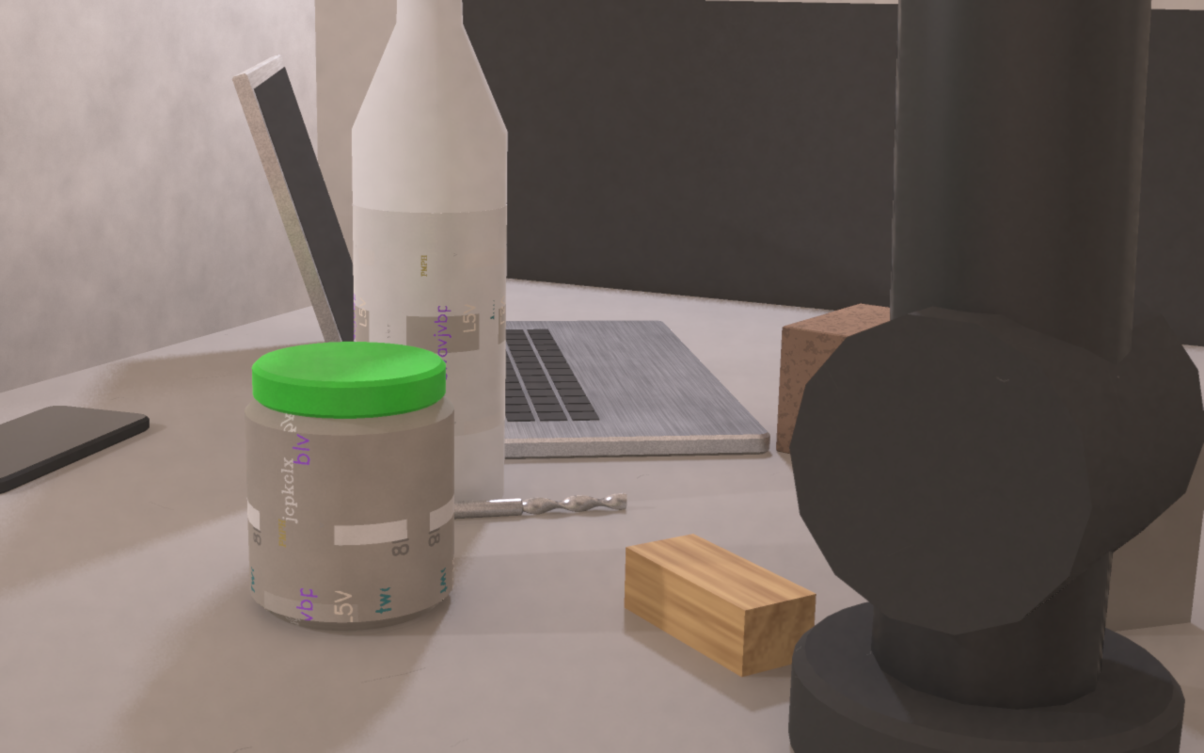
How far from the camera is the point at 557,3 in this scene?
4.517ft

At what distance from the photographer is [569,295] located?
1374mm

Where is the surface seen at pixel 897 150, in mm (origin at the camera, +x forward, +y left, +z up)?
(480, -92, 70)

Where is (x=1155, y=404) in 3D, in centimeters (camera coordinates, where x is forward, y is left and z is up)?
(47.8, -17.1, -0.9)

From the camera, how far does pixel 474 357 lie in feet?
2.480

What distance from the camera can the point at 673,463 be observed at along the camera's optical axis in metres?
0.864

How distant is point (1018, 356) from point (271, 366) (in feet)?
1.013

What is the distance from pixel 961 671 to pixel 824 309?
0.867 m

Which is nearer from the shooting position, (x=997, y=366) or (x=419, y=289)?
(x=997, y=366)

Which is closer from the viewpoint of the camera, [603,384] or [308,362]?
[308,362]

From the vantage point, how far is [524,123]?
1.413 m

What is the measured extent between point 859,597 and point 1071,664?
18.9 cm

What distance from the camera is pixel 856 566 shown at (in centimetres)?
48.2

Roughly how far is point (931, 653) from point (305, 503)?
25.1 cm

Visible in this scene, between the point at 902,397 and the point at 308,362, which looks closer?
the point at 902,397

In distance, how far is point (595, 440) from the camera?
0.868 metres

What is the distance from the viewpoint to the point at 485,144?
0.737 metres
